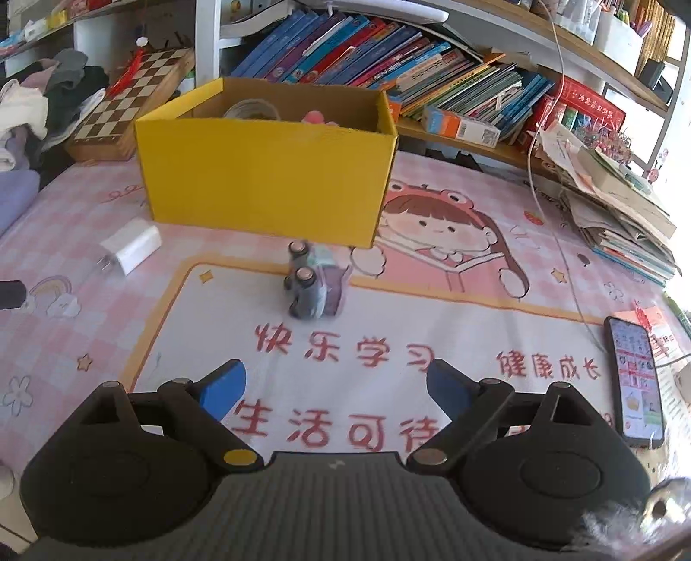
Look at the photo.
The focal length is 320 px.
### How far away from the viewer does point (234, 36) sit?
Options: 63 centimetres | 134 centimetres | 92 centimetres | 43 centimetres
43 centimetres

### What is the distance between the camera and point (288, 233)?
Options: 64 centimetres | 15 centimetres | 31 centimetres
31 centimetres

### Give me the direct distance from point (366, 255) to point (264, 394).
Options: 6 centimetres | 10 centimetres | 17 centimetres | 29 centimetres
17 centimetres

### Distance from camera: which is greater, point (264, 394) or point (518, 328)?
Options: point (264, 394) | point (518, 328)
point (518, 328)

### What depth would a depth sensor at the camera report for point (482, 291)?
Options: 18 centimetres | 30 centimetres
30 centimetres

### Which is more close to camera, point (366, 255) or point (394, 13)?
Options: point (366, 255) | point (394, 13)
point (366, 255)

### Report the point-to-point distance between point (482, 291) and point (288, 233).
Options: 20 centimetres | 9 centimetres
20 centimetres

